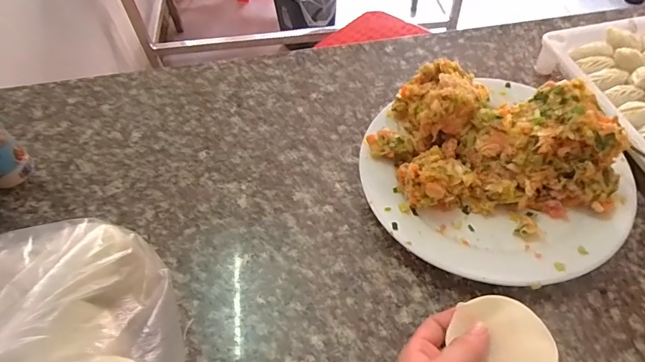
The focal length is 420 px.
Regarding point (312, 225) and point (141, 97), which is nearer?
point (312, 225)

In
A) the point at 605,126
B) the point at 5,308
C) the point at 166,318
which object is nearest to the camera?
the point at 5,308

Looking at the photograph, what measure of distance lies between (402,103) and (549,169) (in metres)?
0.157

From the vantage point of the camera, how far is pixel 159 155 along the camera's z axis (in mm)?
478

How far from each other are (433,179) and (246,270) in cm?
18.7

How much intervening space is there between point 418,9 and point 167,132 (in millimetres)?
1659

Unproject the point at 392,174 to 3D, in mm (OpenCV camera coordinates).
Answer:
(70, -5, 417)

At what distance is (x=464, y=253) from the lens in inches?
14.31

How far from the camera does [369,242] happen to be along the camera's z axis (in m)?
0.395

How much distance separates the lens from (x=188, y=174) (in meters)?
0.459

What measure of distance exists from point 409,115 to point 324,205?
13.1cm

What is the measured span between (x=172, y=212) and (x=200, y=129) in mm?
115

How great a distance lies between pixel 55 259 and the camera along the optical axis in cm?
31.0

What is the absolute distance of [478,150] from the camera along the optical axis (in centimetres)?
38.5

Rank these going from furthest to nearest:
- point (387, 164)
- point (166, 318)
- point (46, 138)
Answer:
point (46, 138) > point (387, 164) > point (166, 318)

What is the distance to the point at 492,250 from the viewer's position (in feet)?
1.201

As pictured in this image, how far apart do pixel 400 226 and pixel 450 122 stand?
0.349ft

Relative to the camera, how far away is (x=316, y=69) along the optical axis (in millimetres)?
554

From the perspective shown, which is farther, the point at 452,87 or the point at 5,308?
the point at 452,87

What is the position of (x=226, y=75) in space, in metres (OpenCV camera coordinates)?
(-0.122, -0.135, 0.557)

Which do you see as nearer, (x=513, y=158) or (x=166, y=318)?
(x=166, y=318)

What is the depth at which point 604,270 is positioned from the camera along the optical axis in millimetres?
362

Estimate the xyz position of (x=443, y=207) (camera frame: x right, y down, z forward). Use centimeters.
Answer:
(11.4, 2.6, 39.7)
